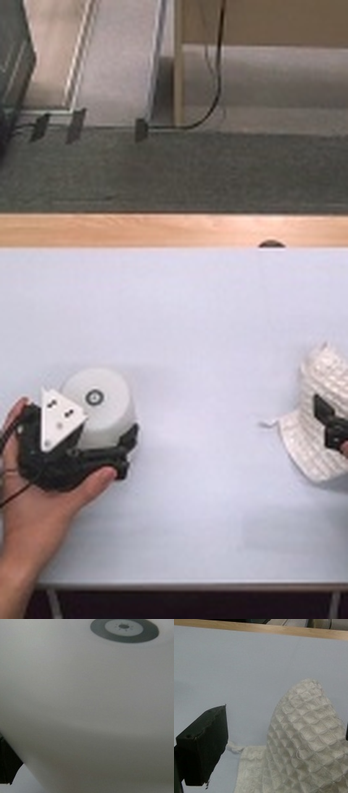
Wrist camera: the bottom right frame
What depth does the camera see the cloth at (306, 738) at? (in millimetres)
125 mm
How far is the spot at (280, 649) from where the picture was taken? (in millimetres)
347 mm
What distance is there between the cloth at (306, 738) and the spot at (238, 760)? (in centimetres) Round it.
11 cm
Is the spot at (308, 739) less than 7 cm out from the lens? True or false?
false
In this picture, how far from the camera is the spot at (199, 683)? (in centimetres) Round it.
31 cm
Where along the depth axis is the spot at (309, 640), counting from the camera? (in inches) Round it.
14 in
